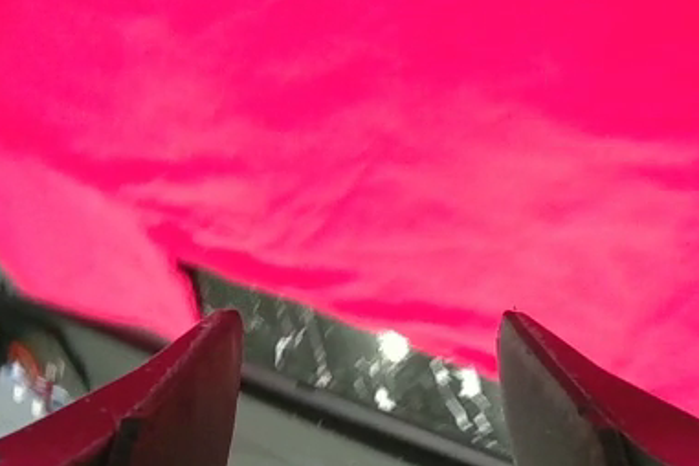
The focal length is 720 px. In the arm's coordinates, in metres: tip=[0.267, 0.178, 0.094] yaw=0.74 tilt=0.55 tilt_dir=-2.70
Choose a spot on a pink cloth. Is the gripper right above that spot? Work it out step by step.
Pink cloth: pixel (411, 55)
Going straight down, the gripper lands at: (521, 126)
Offset right in the image ≈ -0.035 m
Offset up in the image ≈ 0.014 m
Image right, in the arm's axes = (cos(yaw), sin(yaw)) = (cos(0.74), sin(0.74)) = (0.738, 0.674)
Image up, in the arm's axes = (-sin(yaw), cos(yaw)) = (-0.674, 0.738)
Move = offset right * image right + offset up * image up = -0.035 * (0.738, 0.674) + 0.014 * (-0.674, 0.738) = (-0.035, -0.013) m
New position = tip + move = (0.267, 0.178) + (-0.035, -0.013) = (0.232, 0.165) m
Distance to move = sqrt((-0.035)^2 + (-0.013)^2) = 0.037 m
Lined up (within 0.02 m)? 0.037 >= 0.02, so no
